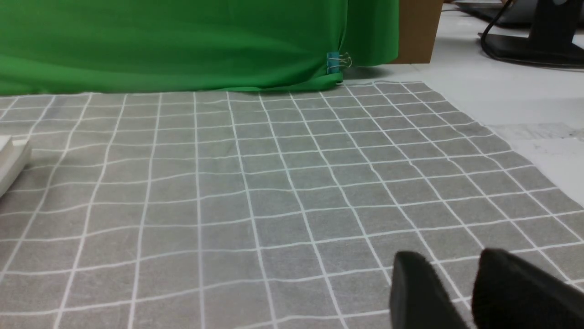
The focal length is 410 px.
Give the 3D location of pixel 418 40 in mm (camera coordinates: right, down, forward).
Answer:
(194, -216, 683)

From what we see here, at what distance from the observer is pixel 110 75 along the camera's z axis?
573 mm

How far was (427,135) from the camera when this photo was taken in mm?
491

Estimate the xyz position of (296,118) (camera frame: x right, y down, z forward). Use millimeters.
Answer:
(-5, -67, 519)

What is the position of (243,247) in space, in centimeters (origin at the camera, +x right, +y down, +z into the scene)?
(-4.4, 5.9, 32.0)

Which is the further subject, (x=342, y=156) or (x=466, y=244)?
(x=342, y=156)

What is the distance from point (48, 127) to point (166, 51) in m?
0.178

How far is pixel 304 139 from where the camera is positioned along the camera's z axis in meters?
0.474

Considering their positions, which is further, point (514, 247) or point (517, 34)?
point (517, 34)

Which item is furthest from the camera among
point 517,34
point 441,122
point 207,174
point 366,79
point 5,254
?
point 517,34

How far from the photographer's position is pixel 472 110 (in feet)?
1.832

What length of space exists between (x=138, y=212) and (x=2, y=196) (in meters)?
0.125

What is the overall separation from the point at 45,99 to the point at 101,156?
0.194 metres

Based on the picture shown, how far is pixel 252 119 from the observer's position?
51.5cm

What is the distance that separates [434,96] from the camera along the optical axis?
0.596 meters

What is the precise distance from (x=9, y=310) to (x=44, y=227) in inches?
3.29

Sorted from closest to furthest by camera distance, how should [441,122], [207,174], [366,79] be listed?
[207,174] → [441,122] → [366,79]

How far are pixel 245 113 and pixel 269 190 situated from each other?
17.7 centimetres

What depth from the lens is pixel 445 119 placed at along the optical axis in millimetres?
533

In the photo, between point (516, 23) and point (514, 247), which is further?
point (516, 23)

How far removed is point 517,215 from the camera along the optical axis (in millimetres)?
365

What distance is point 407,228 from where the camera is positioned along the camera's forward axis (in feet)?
1.135

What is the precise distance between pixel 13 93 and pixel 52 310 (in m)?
0.418
